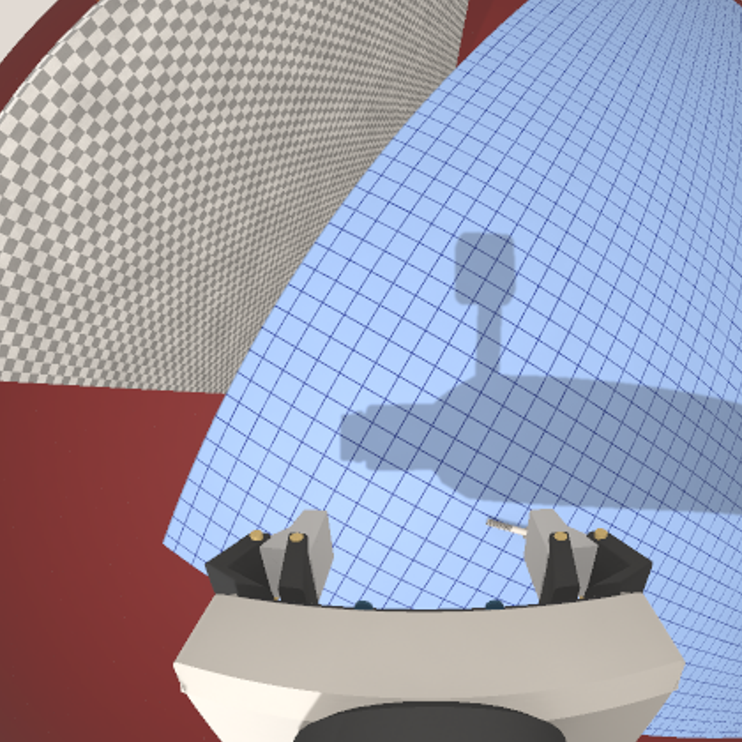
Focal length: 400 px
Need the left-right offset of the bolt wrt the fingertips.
5 cm right
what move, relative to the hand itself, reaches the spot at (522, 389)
6 cm right; 3 cm up; 13 cm forward
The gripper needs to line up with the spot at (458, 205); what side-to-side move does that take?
2 cm right
